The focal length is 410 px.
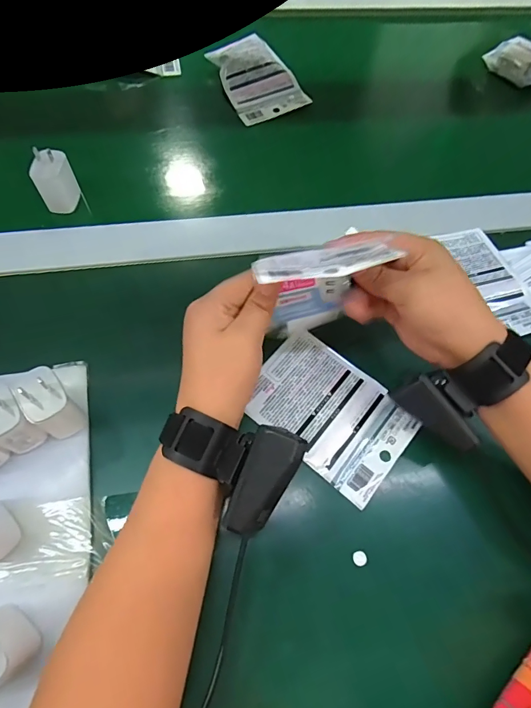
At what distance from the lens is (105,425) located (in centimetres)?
33.5

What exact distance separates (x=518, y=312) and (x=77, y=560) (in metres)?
0.44

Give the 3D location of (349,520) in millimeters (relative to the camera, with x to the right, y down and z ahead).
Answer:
(66, 130, 317)

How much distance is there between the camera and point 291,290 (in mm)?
307

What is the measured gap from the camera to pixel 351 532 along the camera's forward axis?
0.32 m

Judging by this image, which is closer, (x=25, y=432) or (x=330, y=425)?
(x=25, y=432)

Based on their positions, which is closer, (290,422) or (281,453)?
(281,453)

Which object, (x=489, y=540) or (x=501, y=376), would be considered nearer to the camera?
(x=501, y=376)

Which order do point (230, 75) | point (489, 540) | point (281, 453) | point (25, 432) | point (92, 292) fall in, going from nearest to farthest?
point (281, 453)
point (25, 432)
point (489, 540)
point (92, 292)
point (230, 75)

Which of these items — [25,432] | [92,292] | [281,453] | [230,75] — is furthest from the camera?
[230,75]

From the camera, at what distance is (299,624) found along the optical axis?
288 millimetres

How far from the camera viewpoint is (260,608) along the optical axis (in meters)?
0.28

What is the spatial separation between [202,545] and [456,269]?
0.26 meters

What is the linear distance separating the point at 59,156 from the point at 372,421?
39.6cm

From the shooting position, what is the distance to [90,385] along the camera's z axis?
34.6 centimetres

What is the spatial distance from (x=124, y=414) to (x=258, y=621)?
0.19m

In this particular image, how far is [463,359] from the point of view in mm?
284

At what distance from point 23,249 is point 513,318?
49.0 centimetres

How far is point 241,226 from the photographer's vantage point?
0.43 metres

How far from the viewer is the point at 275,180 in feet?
4.88

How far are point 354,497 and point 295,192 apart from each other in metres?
1.43

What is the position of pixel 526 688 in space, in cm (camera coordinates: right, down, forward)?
(16.9, 21.7, 26.3)

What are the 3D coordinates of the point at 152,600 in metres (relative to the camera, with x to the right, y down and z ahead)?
(-0.066, 0.144, 0.235)
